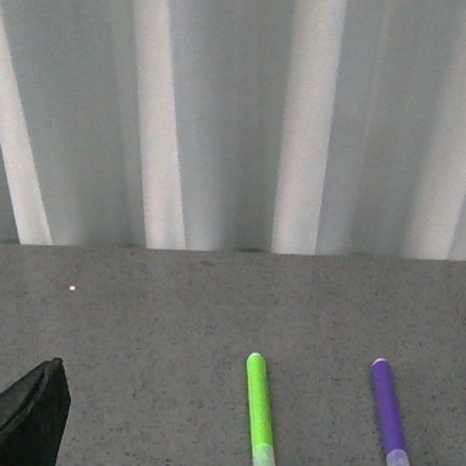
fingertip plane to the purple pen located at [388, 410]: 25.5 centimetres.
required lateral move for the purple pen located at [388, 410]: Right.
